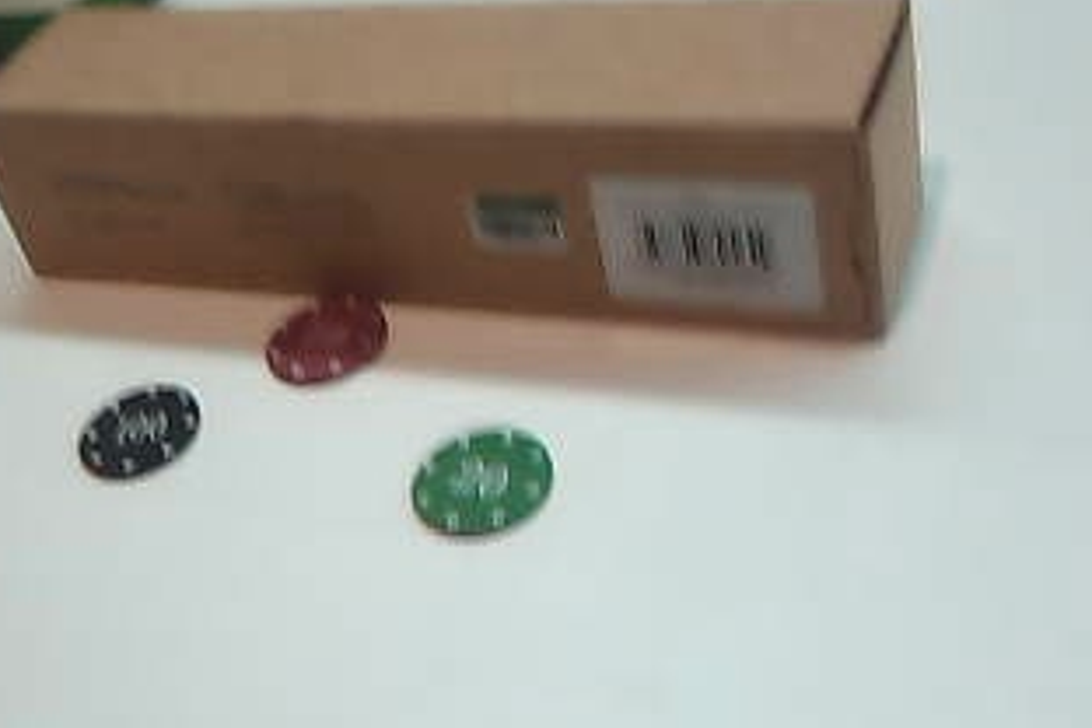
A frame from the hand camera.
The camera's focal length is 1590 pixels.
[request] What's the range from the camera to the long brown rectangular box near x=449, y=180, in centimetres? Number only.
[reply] 44.9
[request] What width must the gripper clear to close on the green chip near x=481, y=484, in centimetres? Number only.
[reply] 3.9
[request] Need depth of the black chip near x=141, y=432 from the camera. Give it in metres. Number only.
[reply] 0.480
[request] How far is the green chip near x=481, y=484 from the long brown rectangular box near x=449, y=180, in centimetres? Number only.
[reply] 8.9
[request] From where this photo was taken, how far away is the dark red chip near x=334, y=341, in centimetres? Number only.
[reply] 48.6
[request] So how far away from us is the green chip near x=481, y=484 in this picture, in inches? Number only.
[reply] 16.7
